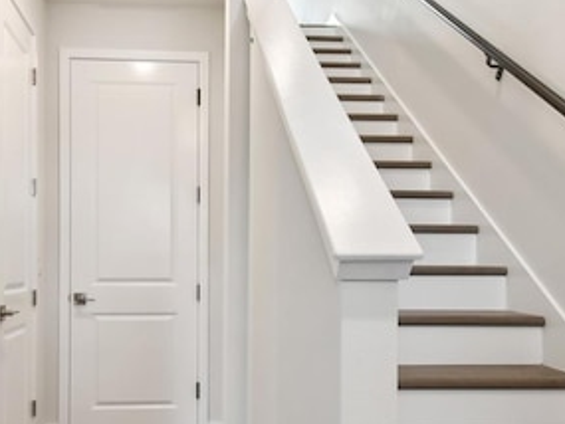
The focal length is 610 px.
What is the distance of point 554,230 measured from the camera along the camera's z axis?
7.24ft

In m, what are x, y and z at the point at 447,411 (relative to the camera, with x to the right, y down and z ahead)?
(0.48, 0.60, 1.86)

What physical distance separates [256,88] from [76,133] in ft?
5.62

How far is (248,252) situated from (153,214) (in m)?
1.24

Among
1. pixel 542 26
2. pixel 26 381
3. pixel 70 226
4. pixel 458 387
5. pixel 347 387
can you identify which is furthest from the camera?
pixel 70 226

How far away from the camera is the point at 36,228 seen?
3284mm

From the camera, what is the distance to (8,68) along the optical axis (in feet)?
9.09

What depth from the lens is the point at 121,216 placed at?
11.9 feet

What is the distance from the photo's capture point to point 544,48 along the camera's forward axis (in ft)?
7.51

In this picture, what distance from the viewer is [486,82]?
2.59 metres

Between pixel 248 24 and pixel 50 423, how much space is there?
8.17ft

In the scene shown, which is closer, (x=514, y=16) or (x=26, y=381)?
(x=514, y=16)

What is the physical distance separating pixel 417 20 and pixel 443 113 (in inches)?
21.3

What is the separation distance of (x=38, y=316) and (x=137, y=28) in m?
1.83

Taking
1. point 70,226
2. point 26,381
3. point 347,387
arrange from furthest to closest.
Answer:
point 70,226 > point 26,381 > point 347,387

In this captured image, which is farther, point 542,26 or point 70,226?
point 70,226

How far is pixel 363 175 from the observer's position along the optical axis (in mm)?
1367

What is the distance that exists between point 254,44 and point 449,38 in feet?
3.11

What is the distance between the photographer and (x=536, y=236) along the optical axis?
7.55 feet

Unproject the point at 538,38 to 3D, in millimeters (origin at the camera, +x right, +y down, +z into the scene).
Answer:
(883, -603, 2324)

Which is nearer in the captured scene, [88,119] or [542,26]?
[542,26]

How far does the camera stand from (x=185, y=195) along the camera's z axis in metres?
3.70

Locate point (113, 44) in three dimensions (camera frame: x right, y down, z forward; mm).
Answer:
(-1039, -1014, 3691)
